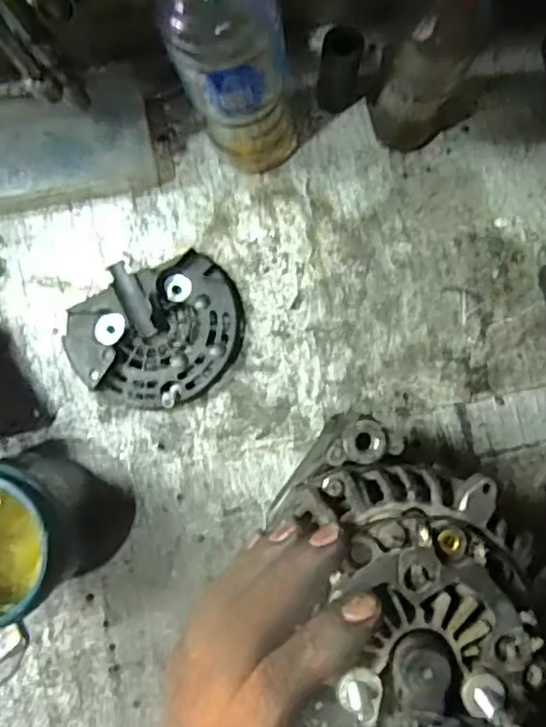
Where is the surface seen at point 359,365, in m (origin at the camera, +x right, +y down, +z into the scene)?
(0.063, 0.001, 0.451)

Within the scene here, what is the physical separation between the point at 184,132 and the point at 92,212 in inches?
3.59

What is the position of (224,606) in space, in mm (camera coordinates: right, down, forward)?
(-21, 107, 280)

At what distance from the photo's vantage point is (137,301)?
16.68 inches

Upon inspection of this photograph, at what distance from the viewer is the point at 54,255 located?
0.457m

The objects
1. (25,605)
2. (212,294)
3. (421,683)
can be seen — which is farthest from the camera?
(212,294)

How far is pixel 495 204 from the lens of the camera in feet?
1.507

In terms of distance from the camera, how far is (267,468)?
0.448m

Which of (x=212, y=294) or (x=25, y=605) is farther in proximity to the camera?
(x=212, y=294)

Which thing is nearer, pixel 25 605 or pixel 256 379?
pixel 25 605

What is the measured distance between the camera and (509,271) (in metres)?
0.454

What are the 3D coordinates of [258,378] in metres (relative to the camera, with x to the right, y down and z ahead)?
(-0.011, 0.011, 0.451)

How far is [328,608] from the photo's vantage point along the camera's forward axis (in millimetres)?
266

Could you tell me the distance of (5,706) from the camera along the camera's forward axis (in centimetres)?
43.8

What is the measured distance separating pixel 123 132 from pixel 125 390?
188 millimetres

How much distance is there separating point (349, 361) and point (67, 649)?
11.01 inches

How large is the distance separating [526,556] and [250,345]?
0.233 m

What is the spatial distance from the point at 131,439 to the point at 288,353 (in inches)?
5.02

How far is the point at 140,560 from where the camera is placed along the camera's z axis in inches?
17.55

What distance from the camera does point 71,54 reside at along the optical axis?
432 millimetres

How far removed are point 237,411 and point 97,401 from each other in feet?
0.329

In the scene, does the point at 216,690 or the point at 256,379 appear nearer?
the point at 216,690

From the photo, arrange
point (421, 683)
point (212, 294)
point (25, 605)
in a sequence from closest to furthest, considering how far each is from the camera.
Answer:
point (421, 683) → point (25, 605) → point (212, 294)
